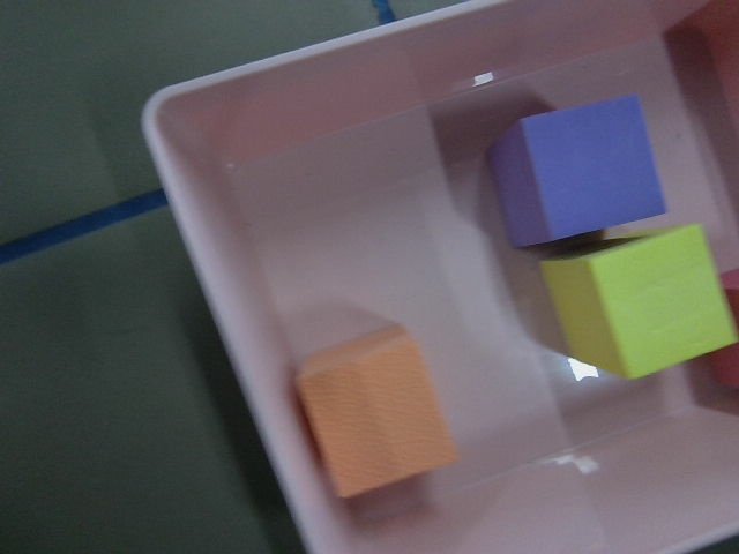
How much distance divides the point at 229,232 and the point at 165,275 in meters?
0.07

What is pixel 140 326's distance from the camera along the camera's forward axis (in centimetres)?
31.0

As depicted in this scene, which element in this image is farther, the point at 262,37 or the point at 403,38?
the point at 262,37

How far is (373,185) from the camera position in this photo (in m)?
0.31

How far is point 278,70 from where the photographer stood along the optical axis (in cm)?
21.5

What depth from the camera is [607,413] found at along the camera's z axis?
0.33 meters

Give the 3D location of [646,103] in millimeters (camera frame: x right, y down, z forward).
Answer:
(167, -107, 324)

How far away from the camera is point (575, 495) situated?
11.12 inches

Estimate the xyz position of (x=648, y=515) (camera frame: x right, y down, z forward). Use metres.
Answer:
(0.130, 0.110, 0.250)

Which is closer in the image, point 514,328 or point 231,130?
point 231,130

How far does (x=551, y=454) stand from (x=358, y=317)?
0.469ft

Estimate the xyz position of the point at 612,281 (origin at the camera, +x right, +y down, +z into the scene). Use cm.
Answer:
(11.7, 0.0, 25.8)

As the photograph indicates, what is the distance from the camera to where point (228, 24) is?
12.20 inches

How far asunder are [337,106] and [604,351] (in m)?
0.19

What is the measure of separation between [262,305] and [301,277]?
0.129 feet

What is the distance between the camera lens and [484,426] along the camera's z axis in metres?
0.32

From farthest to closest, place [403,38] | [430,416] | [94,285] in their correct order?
[94,285]
[430,416]
[403,38]

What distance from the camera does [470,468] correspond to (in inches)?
12.66

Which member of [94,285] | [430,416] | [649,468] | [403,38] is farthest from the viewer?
[94,285]

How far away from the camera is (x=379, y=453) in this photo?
256 millimetres

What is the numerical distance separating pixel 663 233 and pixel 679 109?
0.11 metres

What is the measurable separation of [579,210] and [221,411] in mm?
224

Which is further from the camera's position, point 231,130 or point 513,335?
point 513,335
